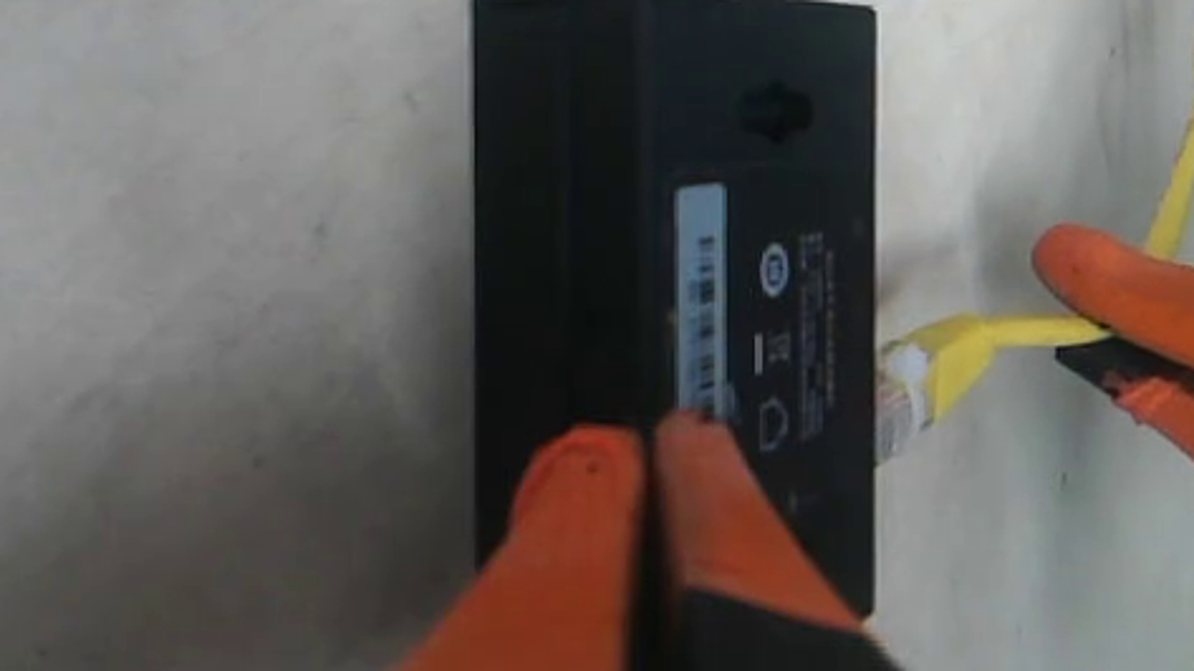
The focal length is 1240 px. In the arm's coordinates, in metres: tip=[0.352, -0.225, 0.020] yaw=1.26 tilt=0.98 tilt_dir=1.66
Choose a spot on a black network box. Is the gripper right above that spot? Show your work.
Black network box: at (672, 230)
Where the gripper would land: (453, 459)
Gap right in the image: about 0.005 m
Gap up in the image: about 0.026 m
Image right, in the arm's axes = (cos(yaw), sin(yaw)) = (cos(1.26), sin(1.26)) = (0.306, 0.952)
Image up, in the arm's axes = (-sin(yaw), cos(yaw)) = (-0.952, 0.306)
Move = gap right * image right + gap up * image up = 0.005 * (0.306, 0.952) + 0.026 * (-0.952, 0.306) = (-0.023, 0.013) m
Goal = tip + move = (0.352, -0.225) + (-0.023, 0.013) = (0.329, -0.212) m
Length of the move = sqrt((-0.023)^2 + 0.013^2) = 0.026 m
Lined up (within 0.02 m)? 0.026 >= 0.02, so no
